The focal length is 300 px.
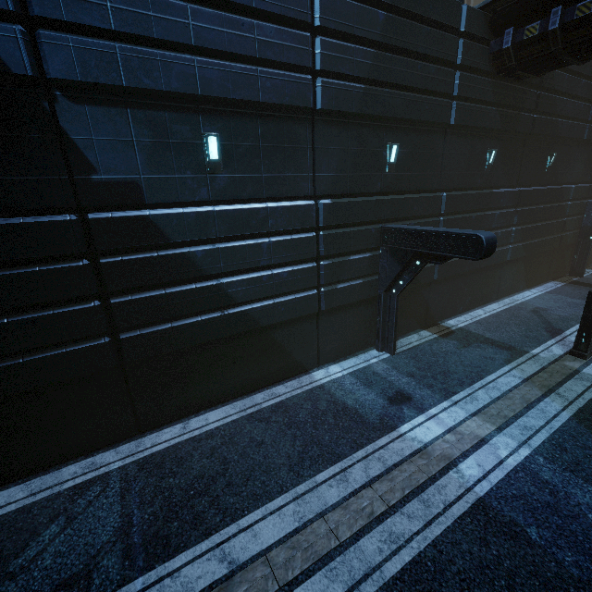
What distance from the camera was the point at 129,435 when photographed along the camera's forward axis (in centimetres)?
809

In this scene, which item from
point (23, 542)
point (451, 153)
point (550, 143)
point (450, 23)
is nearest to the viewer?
point (23, 542)

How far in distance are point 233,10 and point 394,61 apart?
503 cm

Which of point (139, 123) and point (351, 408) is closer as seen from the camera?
point (139, 123)

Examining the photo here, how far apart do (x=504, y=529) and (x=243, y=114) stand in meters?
10.5

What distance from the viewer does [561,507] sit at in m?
5.87

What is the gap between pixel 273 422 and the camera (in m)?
8.45

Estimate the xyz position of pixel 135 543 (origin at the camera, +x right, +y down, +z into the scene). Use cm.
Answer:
(-304, 469, 561)

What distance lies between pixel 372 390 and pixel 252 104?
8883 mm

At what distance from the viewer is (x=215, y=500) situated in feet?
20.8

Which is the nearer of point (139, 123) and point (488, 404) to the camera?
point (139, 123)

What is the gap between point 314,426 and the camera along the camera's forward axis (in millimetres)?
8211

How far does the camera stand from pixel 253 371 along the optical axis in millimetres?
9594

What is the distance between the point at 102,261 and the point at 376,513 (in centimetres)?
783

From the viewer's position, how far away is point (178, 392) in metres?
8.48

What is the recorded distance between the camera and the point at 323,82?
8.08m

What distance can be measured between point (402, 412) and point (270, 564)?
5111mm

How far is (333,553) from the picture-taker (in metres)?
5.32

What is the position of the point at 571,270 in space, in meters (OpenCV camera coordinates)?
(18.71, -1.73, 20.12)

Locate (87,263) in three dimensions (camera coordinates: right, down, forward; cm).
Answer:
(-456, -72, 647)

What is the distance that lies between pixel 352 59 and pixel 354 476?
428 inches

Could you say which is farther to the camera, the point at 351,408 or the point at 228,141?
the point at 351,408

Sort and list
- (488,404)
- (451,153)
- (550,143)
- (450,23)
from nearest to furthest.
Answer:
(488,404) → (450,23) → (451,153) → (550,143)
